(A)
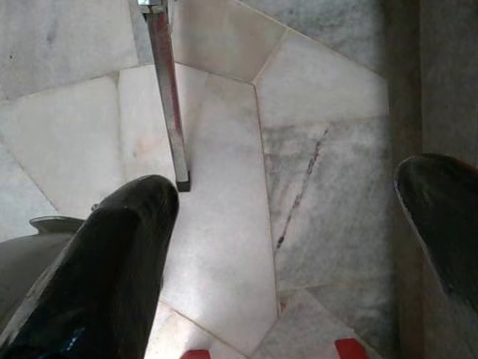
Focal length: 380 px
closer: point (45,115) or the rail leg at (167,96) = the rail leg at (167,96)
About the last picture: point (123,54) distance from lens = 60 cm
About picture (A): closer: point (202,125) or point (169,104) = point (169,104)
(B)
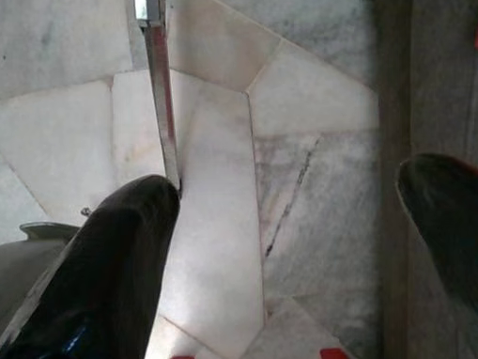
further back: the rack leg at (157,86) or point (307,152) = point (307,152)
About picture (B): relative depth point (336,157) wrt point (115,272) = 59 cm
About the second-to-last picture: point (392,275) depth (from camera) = 67 cm
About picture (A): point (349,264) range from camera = 66 cm
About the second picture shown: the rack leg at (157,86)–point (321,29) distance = 36 cm
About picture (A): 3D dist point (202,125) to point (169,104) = 19 cm
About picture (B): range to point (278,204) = 64 cm
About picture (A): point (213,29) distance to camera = 61 cm
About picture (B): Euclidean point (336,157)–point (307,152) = 5 cm
